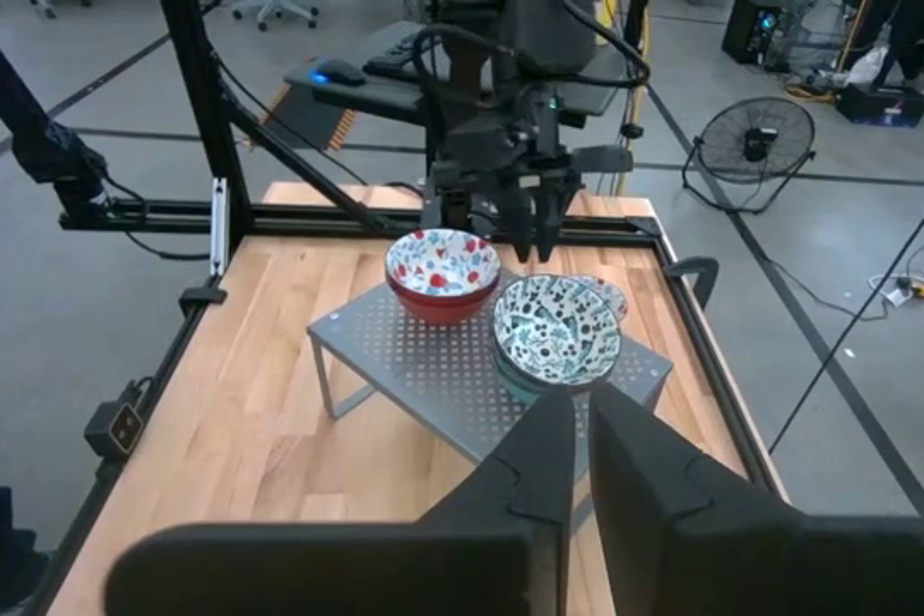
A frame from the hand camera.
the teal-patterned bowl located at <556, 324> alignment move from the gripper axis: Right 1.2 cm / down 13.4 cm.
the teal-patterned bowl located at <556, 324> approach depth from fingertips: 37.6 cm.
